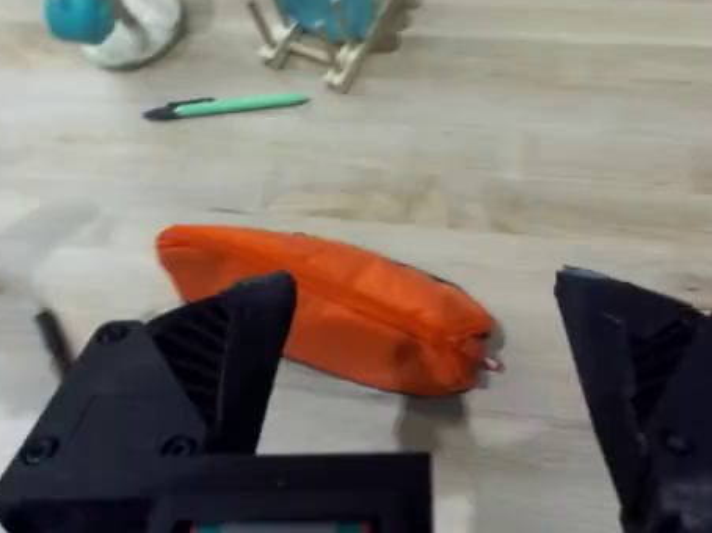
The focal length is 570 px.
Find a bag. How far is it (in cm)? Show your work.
Pixel: (320, 308)
Edges: (156, 247), (486, 357)
Span in the image = √((486 - 156)² + (357 - 247)²) = 348 px
Actual span ≈ 22.2 cm
Depth = focal length · actual span / span in the image = 570 · 22.2 / 348 = 36.4 cm
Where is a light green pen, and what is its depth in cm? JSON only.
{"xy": [228, 108], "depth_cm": 49.9}
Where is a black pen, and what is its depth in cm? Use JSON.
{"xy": [54, 337], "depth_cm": 44.1}
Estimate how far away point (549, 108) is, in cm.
47.1
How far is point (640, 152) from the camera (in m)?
0.448
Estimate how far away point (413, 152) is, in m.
0.470
